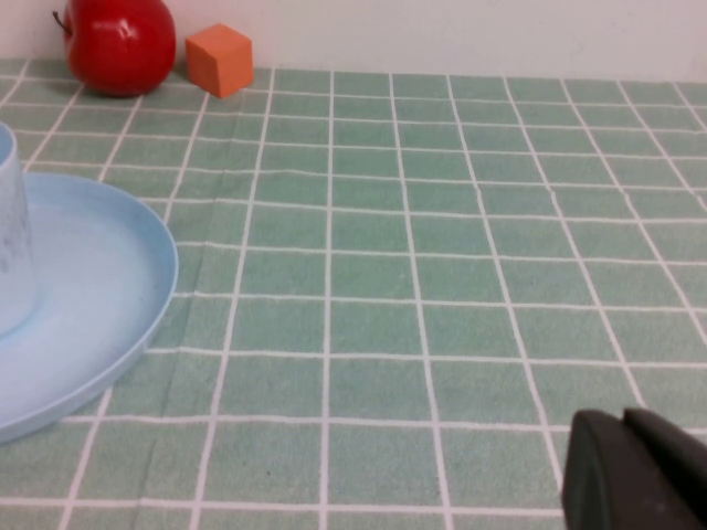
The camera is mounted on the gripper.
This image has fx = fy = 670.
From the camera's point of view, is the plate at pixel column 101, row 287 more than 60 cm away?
No

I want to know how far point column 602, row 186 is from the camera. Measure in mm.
Approximately 472 mm

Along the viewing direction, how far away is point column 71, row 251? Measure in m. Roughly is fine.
Approximately 0.37 m

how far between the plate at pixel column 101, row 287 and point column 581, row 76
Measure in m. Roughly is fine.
Approximately 0.46 m

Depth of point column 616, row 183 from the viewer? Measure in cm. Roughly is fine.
Approximately 48 cm

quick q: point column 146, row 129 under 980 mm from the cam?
Yes

